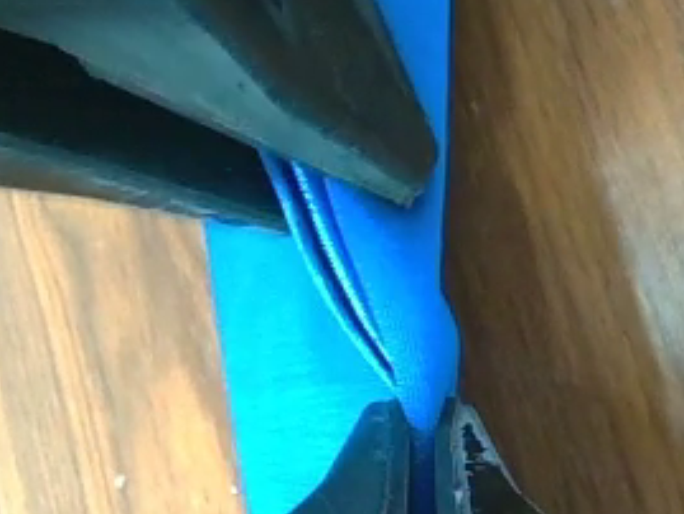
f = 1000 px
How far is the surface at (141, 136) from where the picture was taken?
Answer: 12.7 cm
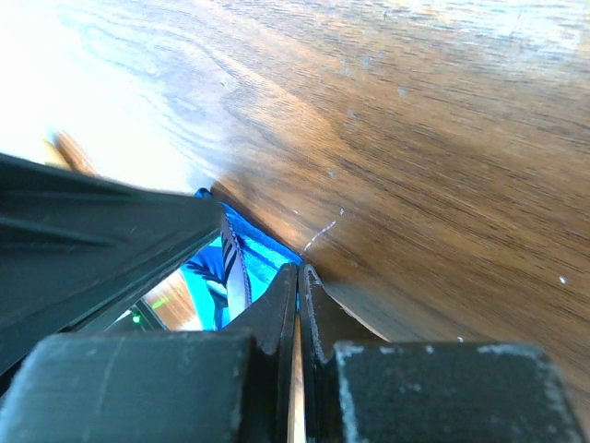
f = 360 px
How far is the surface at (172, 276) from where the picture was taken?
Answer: 34.4 cm
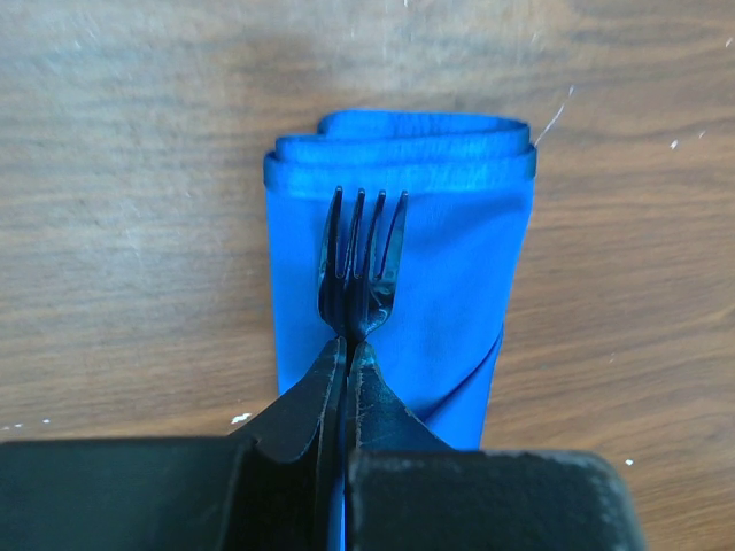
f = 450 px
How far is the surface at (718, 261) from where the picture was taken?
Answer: 20.3 cm
